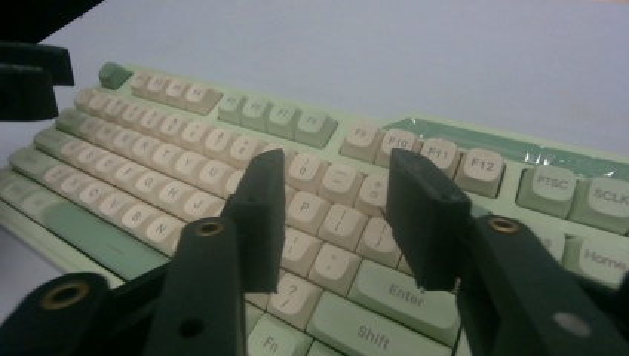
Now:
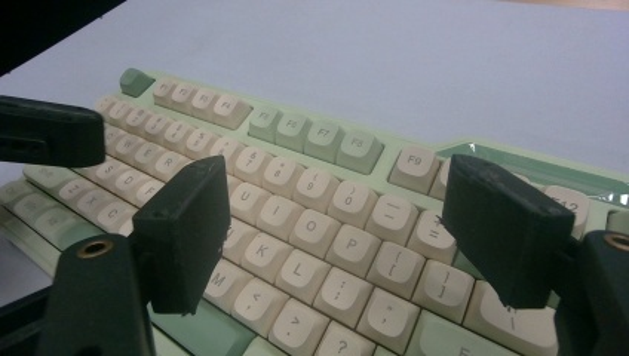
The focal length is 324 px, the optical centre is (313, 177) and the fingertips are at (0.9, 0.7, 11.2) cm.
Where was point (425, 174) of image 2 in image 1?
[368, 144]
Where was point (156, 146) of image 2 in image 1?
[133, 132]
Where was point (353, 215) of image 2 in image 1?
[306, 183]
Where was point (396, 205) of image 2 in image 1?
[343, 172]
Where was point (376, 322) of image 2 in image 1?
[321, 269]
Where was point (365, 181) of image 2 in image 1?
[320, 154]
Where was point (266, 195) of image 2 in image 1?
[231, 169]
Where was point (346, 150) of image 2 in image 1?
[302, 127]
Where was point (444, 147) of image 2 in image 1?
[388, 122]
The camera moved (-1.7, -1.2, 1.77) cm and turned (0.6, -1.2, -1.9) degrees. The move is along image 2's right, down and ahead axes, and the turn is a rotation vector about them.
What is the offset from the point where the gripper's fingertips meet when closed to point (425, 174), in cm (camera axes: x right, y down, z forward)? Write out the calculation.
In image 1: (368, 144)
Lens distortion: small
Without the rotation = (368, 144) rotated by (-0.6, 1.2, 1.9) degrees = (376, 149)
Disparity in x = 376 - 425 = -49 px
Pixels from centre = 376 - 313 = 63 px
Depth = (focal length · move right - pixels from centre · move ahead) / disparity = (324 · (-1.7) - 63 · 1.77) / (-49) = (-550.8 - 111.51) / (-49) = -662.31 / (-49) = 13.5 cm
Right of the camera = (x - centre x) · depth / focal length = (425 - 313) · 13.5 / 324 = 4.7 cm
Down from the camera = (y - centre y) · depth / focal length = (174 - 177) · 13.5 / 324 = -0.1 cm
Offset = (right, down, depth) - fingertips = (4.7, -0.1, 13.5) - (0.9, 0.7, 11.2) = (3.8, -0.8, 2.3) cm
Would the fingertips close on that exact spot? no
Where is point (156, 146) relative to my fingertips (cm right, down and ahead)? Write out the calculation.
In image 1: (133, 132)
Lens distortion: small
Without the rotation = (133, 132) rotated by (-0.6, 1.2, 1.9) degrees = (144, 130)
Disparity in y = 130 - 146 = -16 px
Pixels from centre = 130 - 177 = -47 px
Depth = (focal length · move down - pixels from centre · move ahead) / disparity = (324 · (-1.2) - (-47) · 1.77) / (-16) = (-388.8 - (-83.19)) / (-16) = -305.61 / (-16) = 19.1 cm
Right of the camera = (x - centre x) · depth / focal length = (156 - 313) · 19.1 / 324 = -9.3 cm
Down from the camera = (y - centre y) · depth / focal length = (146 - 177) · 19.1 / 324 = -1.8 cm
Offset = (right, down, depth) - fingertips = (-9.3, -1.8, 19.1) - (0.9, 0.7, 11.2) = (-10.2, -2.5, 7.9) cm
Would the fingertips close on that exact spot? no
